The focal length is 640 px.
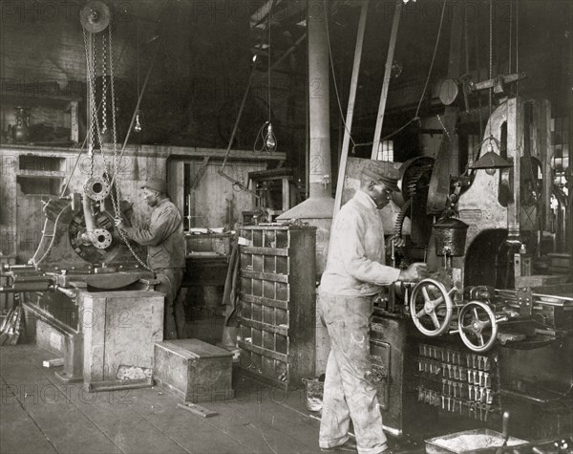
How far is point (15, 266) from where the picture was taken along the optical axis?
6.56 m

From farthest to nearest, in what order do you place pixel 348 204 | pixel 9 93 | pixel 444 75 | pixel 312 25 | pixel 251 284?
1. pixel 444 75
2. pixel 9 93
3. pixel 312 25
4. pixel 251 284
5. pixel 348 204

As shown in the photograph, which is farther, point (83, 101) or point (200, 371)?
point (83, 101)

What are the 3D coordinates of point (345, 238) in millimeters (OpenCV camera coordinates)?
(331, 64, 3598)

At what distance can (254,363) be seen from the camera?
5.54 m

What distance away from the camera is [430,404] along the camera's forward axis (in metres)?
3.93

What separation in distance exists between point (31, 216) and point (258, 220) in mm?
2891

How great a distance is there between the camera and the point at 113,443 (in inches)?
148

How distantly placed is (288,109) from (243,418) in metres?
7.96

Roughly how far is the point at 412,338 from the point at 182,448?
1.51 meters

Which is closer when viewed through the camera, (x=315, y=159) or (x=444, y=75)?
(x=315, y=159)

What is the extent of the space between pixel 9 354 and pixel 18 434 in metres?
2.67

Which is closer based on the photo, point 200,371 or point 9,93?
point 200,371

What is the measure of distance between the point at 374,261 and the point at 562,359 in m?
2.19

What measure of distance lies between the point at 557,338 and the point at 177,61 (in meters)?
8.17

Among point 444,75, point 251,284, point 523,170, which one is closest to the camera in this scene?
point 523,170

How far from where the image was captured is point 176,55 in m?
10.3

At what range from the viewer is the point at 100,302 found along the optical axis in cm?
502

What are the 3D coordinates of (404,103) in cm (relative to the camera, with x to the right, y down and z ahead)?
(212, -222, 1150)

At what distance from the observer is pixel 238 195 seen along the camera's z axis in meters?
9.69

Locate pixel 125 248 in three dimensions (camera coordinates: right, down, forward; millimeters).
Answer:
(-1808, 247, 7184)

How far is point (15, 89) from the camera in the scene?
8.77 metres

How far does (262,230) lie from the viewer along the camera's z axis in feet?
18.1
